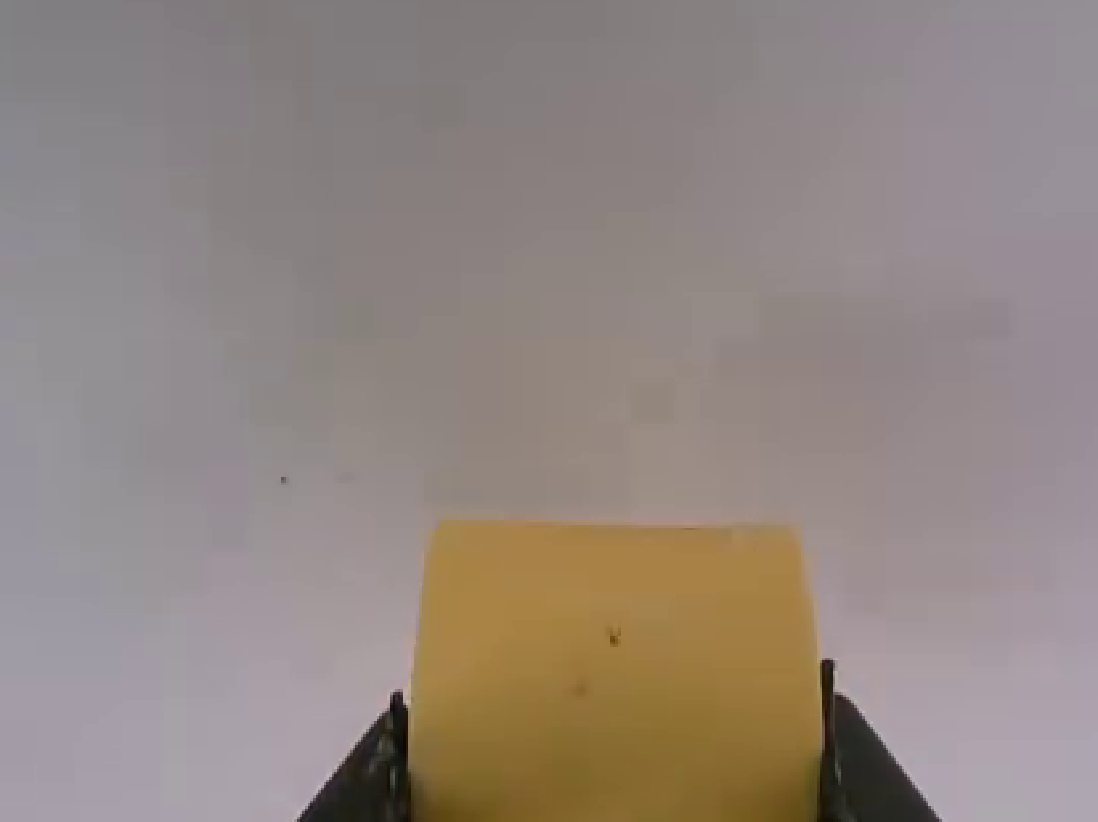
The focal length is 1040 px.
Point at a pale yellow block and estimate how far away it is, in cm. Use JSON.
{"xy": [613, 688], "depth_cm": 7.7}
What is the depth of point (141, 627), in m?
0.14
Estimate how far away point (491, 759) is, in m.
0.07
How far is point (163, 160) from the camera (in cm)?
11.3
